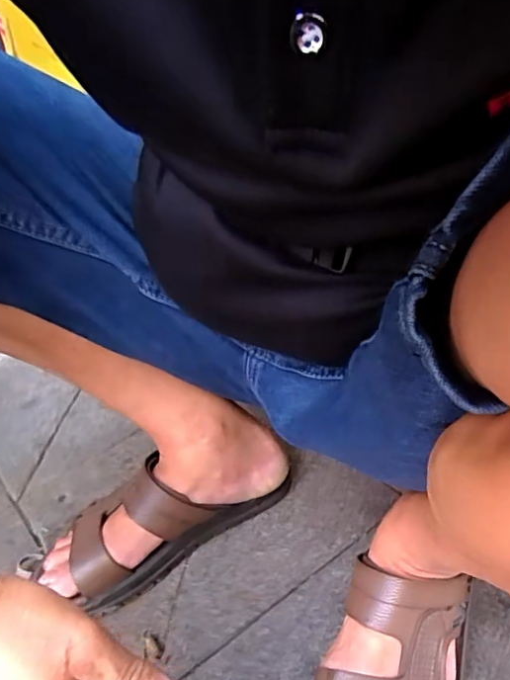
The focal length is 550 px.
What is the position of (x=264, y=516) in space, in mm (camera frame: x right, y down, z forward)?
(11, 183, 545)

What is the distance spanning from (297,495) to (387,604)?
0.670ft

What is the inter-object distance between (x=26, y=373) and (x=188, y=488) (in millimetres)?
436

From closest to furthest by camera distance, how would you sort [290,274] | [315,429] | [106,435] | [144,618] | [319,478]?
[290,274] → [315,429] → [144,618] → [319,478] → [106,435]

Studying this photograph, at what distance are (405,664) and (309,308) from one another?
0.855 feet

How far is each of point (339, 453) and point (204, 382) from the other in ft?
0.530

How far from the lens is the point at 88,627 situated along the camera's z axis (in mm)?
269

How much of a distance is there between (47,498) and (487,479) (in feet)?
1.930

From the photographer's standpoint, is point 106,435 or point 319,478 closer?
point 319,478

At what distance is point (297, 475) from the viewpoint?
58.1 cm

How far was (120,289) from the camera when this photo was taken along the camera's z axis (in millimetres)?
395

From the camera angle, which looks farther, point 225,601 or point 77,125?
point 225,601

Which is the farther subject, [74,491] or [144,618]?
[74,491]

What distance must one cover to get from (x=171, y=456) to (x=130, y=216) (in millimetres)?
199

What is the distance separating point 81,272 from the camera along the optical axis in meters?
0.392

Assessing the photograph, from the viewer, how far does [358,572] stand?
394 mm

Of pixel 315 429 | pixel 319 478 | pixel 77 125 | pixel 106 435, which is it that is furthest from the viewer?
pixel 106 435

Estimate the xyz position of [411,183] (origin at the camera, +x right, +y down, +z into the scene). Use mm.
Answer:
(49, -46, 173)

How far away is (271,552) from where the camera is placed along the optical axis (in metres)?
0.506

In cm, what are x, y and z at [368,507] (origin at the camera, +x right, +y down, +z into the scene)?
(11.5, 17.2, 52.8)

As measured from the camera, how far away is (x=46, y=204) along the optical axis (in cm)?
37.4

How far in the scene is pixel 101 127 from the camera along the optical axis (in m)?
0.417

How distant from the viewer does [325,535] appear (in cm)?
51.1
